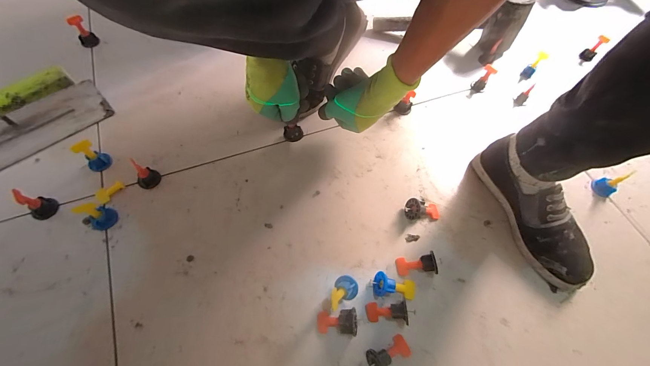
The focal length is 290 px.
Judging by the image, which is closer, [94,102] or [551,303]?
[551,303]

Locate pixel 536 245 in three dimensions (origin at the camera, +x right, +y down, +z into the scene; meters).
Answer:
(0.311, 0.091, 0.422)

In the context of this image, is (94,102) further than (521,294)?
Yes

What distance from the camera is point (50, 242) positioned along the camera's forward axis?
39.6 cm

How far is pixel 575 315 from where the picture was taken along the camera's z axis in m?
0.408

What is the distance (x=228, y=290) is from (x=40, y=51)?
814 mm

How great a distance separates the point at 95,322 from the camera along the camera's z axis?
1.161 feet

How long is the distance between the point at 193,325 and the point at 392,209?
32.7 cm

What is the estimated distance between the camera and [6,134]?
46.1cm

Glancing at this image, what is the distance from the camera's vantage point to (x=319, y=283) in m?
0.405

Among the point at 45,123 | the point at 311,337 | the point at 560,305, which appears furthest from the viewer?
the point at 45,123

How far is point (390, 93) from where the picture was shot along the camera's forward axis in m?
0.375

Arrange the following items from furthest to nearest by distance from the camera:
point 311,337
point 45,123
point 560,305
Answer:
point 45,123 > point 560,305 > point 311,337

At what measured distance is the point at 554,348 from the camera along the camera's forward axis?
1.269ft

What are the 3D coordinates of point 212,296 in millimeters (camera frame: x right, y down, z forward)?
(-150, 152, 384)

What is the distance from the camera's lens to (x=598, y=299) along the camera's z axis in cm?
42.6

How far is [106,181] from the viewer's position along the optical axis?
44.7 centimetres

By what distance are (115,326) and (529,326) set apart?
546mm

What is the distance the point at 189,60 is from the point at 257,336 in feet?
1.711

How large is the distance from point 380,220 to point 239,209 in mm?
222

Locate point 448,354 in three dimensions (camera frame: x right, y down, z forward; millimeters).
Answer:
(160, 222, 373)

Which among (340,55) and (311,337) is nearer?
(311,337)

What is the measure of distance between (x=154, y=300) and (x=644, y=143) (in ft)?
1.885
